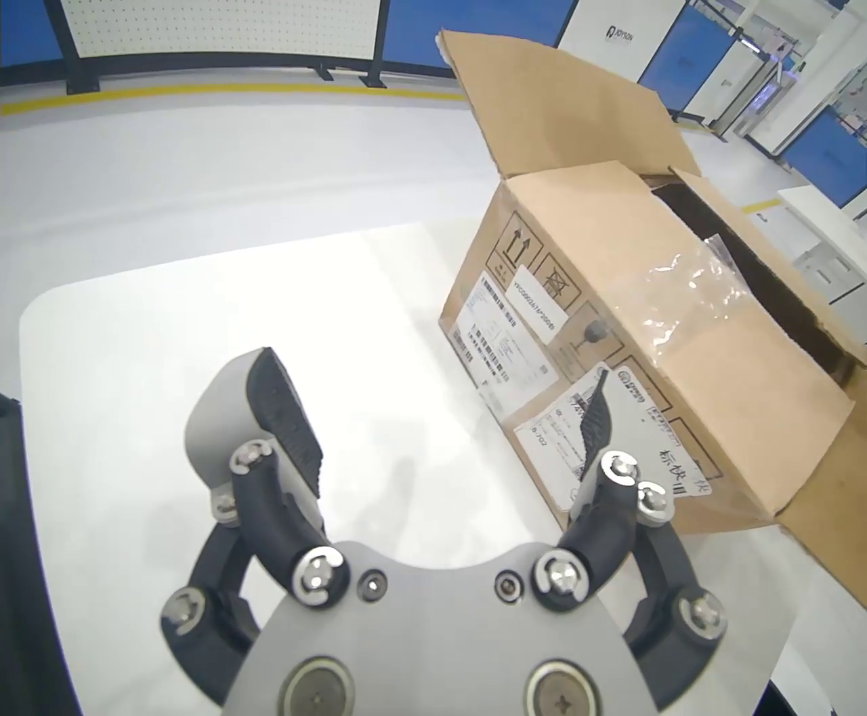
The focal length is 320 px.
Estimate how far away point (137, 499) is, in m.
0.20
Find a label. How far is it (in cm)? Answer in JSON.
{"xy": [525, 291], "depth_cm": 21.8}
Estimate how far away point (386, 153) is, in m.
1.68
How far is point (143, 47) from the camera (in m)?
1.30
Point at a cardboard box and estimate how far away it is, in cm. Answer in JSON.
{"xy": [588, 267], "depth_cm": 18.1}
